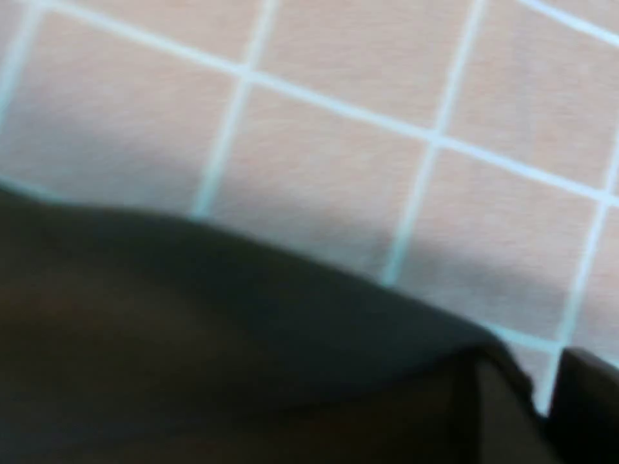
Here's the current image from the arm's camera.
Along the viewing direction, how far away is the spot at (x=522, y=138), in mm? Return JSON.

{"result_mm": 135}

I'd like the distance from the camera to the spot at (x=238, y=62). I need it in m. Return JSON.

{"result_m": 0.127}

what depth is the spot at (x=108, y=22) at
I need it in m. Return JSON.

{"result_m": 0.124}

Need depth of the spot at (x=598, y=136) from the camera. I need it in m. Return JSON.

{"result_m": 0.139}

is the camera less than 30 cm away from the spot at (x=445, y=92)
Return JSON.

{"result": true}

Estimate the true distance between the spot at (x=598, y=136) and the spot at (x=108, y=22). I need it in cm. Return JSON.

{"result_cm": 11.3}

